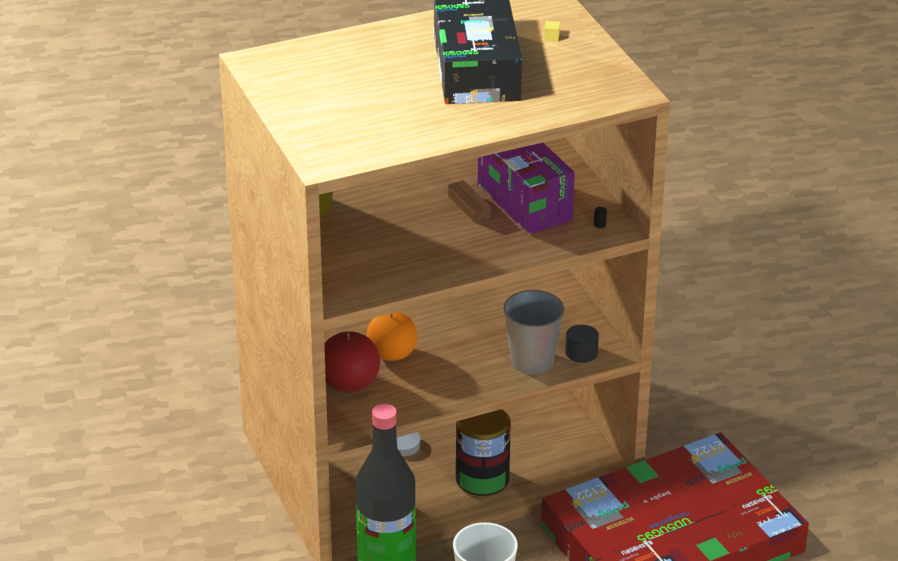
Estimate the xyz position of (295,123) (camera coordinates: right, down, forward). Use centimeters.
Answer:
(-18.6, -19.0, 287.2)

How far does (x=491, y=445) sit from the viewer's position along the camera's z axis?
10.445 ft

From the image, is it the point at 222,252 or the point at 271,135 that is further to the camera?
the point at 222,252

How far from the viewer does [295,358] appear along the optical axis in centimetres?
300.0

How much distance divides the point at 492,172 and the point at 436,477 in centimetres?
46.4

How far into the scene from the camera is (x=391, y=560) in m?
3.045

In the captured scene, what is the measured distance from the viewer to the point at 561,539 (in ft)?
10.390

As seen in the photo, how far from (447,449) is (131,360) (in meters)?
0.516

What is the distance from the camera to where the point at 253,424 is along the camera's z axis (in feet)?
10.842

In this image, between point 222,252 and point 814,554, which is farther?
point 222,252

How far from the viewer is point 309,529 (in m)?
3.143

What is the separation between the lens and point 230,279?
3.663 meters

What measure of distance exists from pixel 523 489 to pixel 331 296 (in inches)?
19.13

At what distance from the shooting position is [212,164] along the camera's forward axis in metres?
3.917

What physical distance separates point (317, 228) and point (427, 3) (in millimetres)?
1600

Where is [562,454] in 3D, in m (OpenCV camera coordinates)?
(0.158, 0.243, 3.313)

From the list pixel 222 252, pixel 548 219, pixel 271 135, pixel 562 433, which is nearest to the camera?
pixel 271 135
